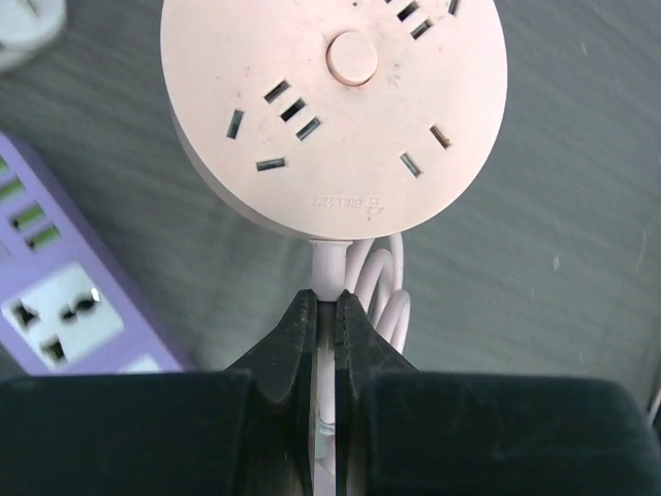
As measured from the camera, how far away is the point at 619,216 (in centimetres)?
32.2

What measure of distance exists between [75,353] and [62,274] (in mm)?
34

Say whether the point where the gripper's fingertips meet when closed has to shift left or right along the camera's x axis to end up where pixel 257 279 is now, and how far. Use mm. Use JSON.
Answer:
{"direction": "left", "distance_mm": 37}

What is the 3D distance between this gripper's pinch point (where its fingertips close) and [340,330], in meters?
0.043

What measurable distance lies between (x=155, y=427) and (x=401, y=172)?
101 millimetres

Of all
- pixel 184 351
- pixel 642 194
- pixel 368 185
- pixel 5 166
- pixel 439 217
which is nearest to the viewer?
pixel 368 185

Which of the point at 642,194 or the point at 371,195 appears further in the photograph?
the point at 642,194

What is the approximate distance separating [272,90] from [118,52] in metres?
0.136

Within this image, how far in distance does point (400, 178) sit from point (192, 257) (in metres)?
0.139

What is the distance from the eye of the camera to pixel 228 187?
114 millimetres

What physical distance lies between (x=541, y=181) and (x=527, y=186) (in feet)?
0.041

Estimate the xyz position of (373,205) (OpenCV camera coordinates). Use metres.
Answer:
(0.012, -0.012, 0.122)

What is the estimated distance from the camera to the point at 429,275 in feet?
0.898

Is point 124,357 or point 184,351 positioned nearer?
point 124,357

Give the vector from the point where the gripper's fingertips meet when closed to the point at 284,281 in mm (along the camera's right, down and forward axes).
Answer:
(-23, 0, 94)

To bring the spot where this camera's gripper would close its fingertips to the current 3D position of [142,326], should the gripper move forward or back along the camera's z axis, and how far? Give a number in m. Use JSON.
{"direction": "forward", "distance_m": 0.044}

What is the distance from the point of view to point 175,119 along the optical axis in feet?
0.380

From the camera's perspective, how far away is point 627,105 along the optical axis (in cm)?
31.5

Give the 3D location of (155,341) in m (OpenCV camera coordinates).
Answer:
(-0.077, 0.041, 0.196)

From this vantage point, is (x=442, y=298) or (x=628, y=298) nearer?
(x=442, y=298)

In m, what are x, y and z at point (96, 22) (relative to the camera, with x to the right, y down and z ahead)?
(-0.107, -0.103, 0.202)

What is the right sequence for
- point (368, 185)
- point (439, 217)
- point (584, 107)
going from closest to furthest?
point (368, 185)
point (439, 217)
point (584, 107)

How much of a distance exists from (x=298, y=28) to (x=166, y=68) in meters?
0.034

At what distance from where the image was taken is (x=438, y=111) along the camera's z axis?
0.122 meters

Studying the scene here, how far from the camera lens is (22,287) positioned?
0.177 metres

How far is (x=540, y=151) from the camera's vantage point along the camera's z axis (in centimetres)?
29.4

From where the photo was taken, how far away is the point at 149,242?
0.717ft
